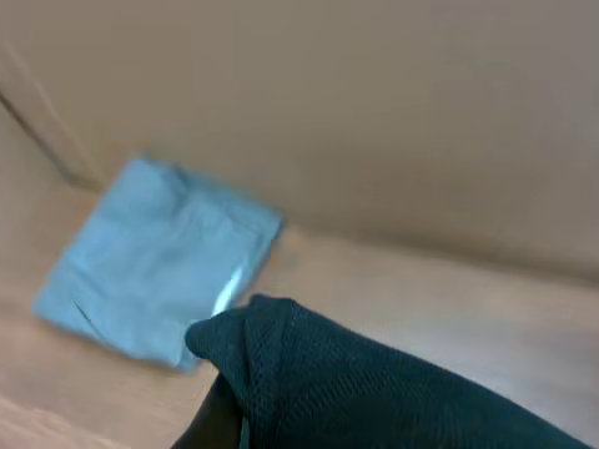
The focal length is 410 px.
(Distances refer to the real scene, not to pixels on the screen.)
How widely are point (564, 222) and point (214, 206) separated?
0.479 metres

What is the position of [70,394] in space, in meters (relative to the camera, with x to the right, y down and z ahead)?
(-0.322, 0.239, 0.544)

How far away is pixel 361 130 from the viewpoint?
47.8cm

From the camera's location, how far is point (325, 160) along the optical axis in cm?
52.7

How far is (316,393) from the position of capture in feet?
0.235

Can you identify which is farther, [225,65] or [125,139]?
[125,139]

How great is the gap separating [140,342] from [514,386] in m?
0.503

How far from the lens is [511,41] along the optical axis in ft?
1.215

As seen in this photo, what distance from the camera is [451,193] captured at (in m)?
0.521

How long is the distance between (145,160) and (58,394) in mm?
362

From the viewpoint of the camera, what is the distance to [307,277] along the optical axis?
26.76 inches

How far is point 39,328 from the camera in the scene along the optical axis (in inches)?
24.01

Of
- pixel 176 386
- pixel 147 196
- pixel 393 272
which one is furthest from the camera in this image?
pixel 393 272

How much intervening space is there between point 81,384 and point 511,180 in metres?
0.625

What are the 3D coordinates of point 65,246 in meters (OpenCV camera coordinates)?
(-0.432, 0.040, 0.717)

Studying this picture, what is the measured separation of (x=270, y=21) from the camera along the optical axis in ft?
1.320

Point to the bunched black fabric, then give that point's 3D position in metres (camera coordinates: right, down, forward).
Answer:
(296, 373), at (-0.001, 0.028, 0.075)

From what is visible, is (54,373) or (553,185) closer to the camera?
(553,185)
